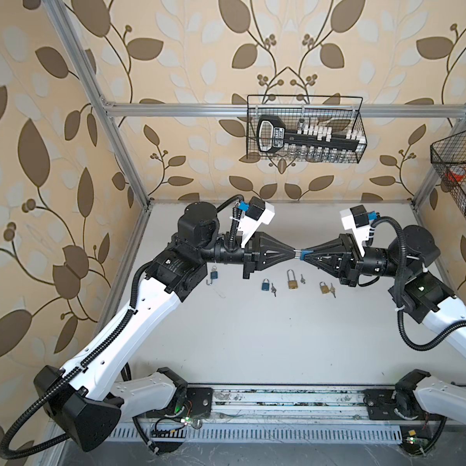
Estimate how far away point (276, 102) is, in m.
0.935
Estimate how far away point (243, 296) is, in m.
0.963
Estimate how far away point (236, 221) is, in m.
0.515
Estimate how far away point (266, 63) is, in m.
0.841
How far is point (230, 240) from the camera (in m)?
0.508
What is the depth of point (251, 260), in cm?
51.5
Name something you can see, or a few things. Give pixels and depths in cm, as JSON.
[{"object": "large brass padlock", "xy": [292, 284], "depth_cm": 97.5}, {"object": "black socket tool set", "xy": [309, 141], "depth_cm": 84.7}, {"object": "red item in basket", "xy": [456, 173], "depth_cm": 89.5}, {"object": "back black wire basket", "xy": [298, 129], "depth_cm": 83.3}]
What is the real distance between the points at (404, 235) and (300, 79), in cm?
62.1
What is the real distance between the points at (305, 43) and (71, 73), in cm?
67.6
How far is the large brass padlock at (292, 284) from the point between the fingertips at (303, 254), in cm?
42.2
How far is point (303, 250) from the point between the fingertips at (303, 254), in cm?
0.9
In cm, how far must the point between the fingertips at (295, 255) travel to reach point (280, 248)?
3.9
